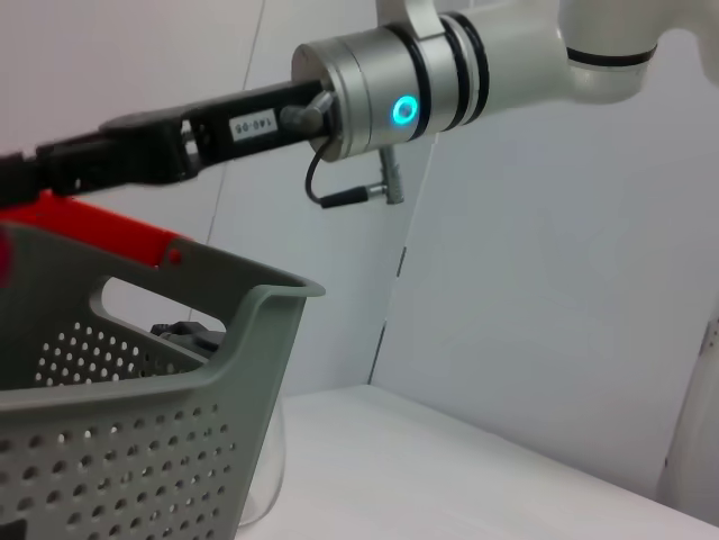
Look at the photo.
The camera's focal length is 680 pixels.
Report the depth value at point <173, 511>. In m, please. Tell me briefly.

Point <173, 511> lies at roughly 0.278 m from the camera.

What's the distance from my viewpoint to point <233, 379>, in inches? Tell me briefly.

Seen from the camera, point <233, 379> lies at a depth of 11.2 in.

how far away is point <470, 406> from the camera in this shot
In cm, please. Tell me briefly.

The camera is separated from point <470, 406> by 92.2 cm.

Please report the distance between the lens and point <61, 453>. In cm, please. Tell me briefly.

Relative to the camera, point <61, 453> sits at a depth of 21.6 cm.

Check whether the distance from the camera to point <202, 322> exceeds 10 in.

yes

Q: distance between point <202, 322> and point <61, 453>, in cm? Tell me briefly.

A string stretched from point <202, 322> to point <61, 453> would measure 44.3 cm.

